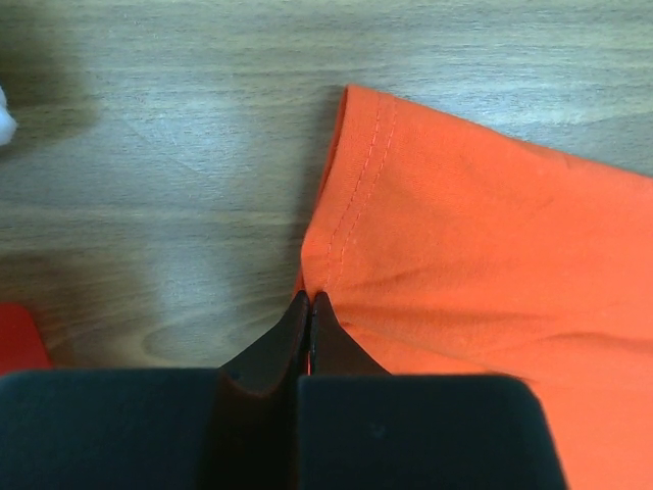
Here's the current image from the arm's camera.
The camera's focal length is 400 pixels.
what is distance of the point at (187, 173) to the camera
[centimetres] roughly 14.0 centimetres
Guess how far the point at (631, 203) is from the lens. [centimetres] roughly 16.0 centimetres
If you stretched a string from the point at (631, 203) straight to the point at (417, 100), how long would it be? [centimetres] roughly 9.9 centimetres
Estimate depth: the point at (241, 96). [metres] roughly 0.134 metres
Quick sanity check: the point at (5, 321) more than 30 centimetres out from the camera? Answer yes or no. no
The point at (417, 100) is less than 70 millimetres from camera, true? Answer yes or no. no
